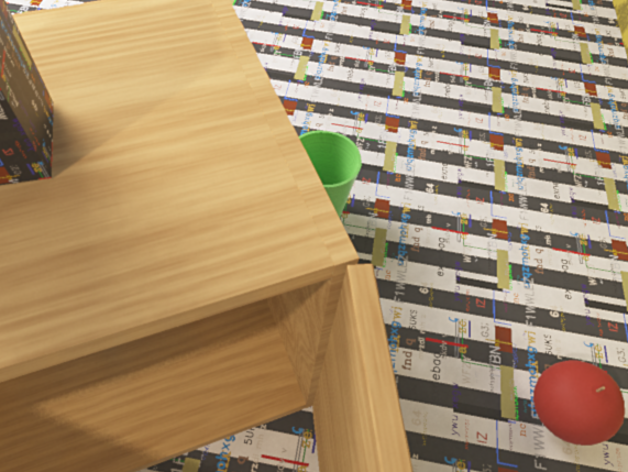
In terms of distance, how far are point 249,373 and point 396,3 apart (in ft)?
2.318

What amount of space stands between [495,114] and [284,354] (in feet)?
1.611

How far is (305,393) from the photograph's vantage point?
0.488 m

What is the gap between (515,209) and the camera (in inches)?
26.51

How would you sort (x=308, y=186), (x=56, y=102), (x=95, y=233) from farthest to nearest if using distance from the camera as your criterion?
(x=56, y=102), (x=308, y=186), (x=95, y=233)

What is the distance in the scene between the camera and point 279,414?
0.496 m

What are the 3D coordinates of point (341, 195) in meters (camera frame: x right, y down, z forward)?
(0.030, -0.045, 0.566)

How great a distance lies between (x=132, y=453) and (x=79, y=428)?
0.188 feet

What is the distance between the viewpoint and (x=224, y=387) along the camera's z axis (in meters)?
0.506

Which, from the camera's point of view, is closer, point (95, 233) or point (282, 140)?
point (95, 233)

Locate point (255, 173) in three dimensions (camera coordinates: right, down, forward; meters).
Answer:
(-0.035, -0.037, 0.303)

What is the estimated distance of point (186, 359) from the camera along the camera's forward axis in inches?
20.44

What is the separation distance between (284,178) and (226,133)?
0.051 meters

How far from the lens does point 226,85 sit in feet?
1.125

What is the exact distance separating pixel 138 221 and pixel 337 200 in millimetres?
319

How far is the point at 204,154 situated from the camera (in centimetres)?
30.8

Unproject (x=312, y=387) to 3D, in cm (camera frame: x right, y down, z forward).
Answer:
(-0.1, 13.7, 45.9)

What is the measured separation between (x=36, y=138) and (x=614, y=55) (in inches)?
36.04

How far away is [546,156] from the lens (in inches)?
28.72

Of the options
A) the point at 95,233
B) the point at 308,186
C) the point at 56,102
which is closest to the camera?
the point at 95,233

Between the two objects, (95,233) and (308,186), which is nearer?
(95,233)

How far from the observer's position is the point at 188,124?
0.321 m
